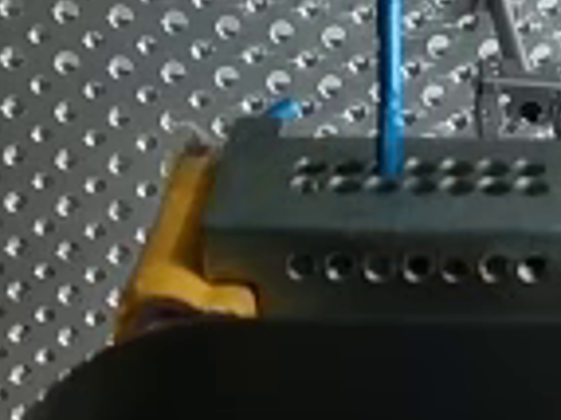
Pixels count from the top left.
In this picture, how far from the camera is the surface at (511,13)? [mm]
roughly 452 millimeters
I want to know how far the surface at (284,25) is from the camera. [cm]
roughly 47.3 centimeters
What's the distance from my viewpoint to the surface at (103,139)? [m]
roughly 0.504 meters
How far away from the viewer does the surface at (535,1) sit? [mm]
roughly 456 millimeters
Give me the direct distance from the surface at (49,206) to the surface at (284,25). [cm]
roughly 13.0 centimeters
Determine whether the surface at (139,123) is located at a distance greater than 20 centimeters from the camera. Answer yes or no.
yes
